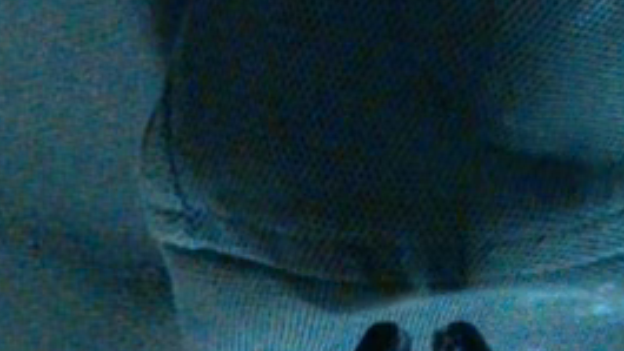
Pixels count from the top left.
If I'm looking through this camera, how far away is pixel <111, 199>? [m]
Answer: 0.136 metres
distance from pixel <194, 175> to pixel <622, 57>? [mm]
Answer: 59 millimetres
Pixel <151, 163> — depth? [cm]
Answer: 10.6 centimetres
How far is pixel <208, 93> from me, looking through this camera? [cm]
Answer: 10.1 centimetres
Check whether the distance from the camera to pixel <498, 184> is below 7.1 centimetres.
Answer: No
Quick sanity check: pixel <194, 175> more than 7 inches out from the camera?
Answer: No
